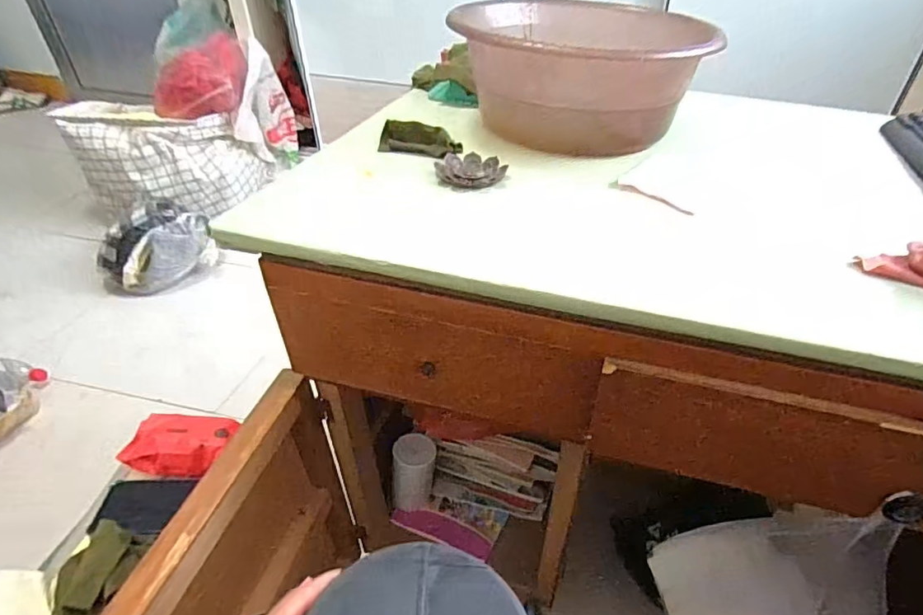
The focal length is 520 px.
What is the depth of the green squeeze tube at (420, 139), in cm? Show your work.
Endpoints: (379, 137), (463, 147)
Real span ≈ 9.3 cm
Apparent span = √((463 − 379)² + (147 − 137)²) = 85 px
Distance = focal length × real span ÷ apparent span = 520 × 9.3 ÷ 85 = 56.9 cm
